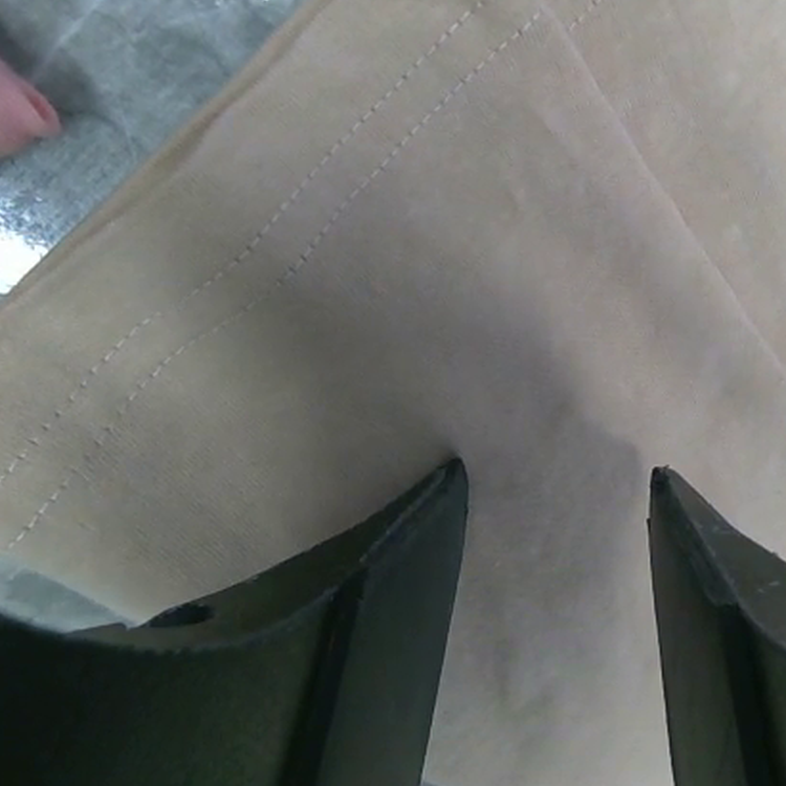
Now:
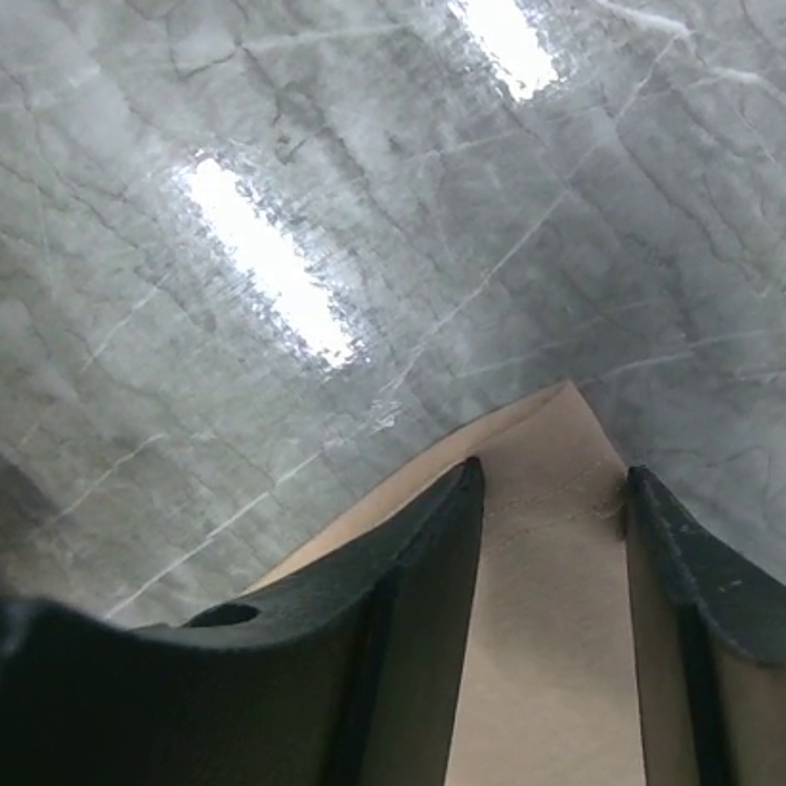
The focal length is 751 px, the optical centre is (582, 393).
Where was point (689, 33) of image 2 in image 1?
out of view
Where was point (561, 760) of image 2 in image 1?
[728, 155]
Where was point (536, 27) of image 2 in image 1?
out of view
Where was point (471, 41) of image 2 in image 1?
out of view
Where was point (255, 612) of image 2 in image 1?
on the gripper
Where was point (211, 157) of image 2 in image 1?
out of view
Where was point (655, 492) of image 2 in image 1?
on the gripper
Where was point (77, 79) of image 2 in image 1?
out of view
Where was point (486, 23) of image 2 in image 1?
out of view
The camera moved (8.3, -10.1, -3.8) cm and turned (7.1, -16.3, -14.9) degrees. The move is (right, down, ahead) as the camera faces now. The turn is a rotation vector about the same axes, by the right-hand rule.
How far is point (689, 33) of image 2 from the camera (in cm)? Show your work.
Same point in image 1: out of view, so can't triangulate
Depth: about 13.0 cm
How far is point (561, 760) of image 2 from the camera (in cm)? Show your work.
Same point in image 1: (728, 155)
Lens distortion: small
With the camera's turn undone = (728, 155) rotated by (-7.1, 16.3, 14.9) degrees = (1011, 311)
Parallax in x = 1011 - 561 = 450 px
Pixels from centre = 1011 - 582 = 429 px
Depth = (focal length * move right - pixels from centre * move ahead) / parallax = (751 * 8.3 - 429 * (-3.8)) / 450 = (6233.3 - (-1630.2)) / 450 = 7863.5 / 450 = 17.5 cm
